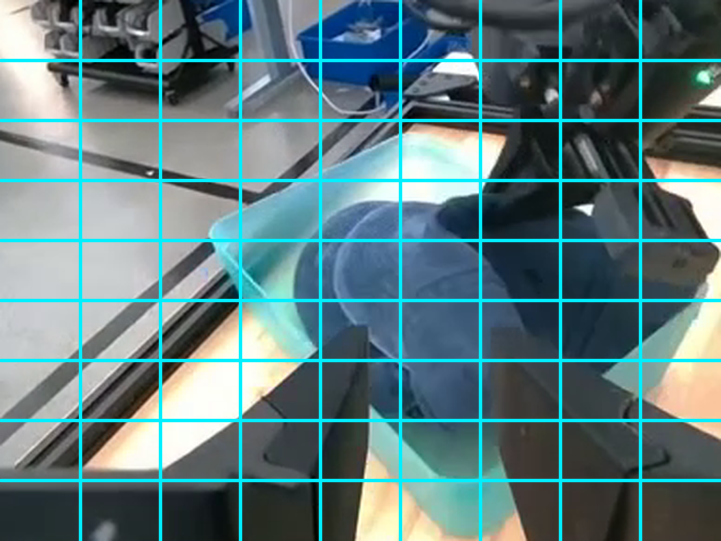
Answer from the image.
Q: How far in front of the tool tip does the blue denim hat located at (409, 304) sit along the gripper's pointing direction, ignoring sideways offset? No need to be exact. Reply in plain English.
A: Along the tool axis, the blue denim hat located at (409, 304) sits beyond the tool tip by 17 centimeters.
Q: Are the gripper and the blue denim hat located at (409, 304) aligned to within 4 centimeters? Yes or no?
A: no
